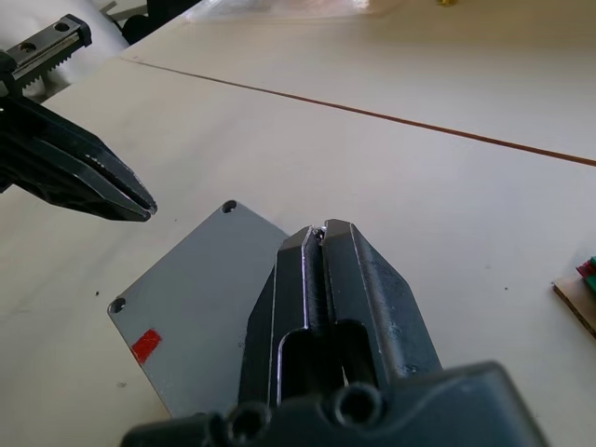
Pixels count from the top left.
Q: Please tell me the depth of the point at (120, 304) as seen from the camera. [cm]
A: 14.1
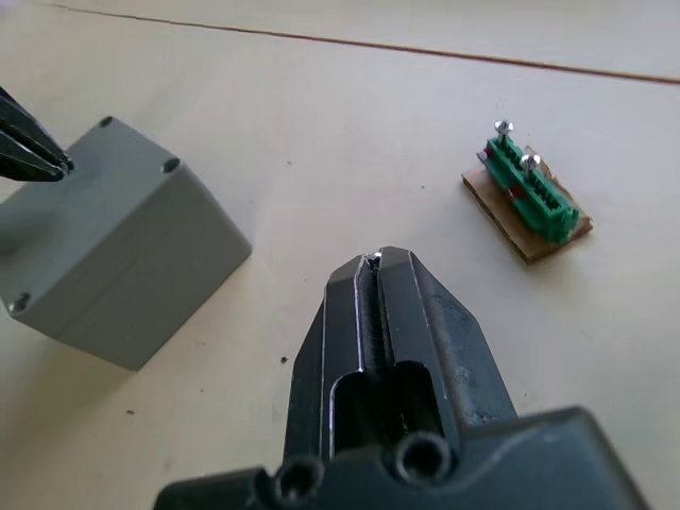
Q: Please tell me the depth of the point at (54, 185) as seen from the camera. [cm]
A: 15.9
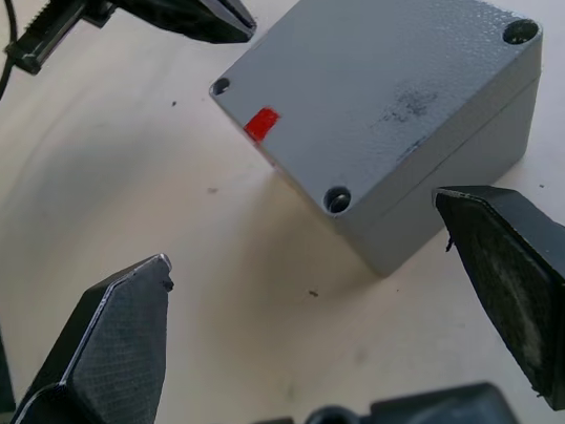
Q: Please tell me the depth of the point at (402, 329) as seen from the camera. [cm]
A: 15.0
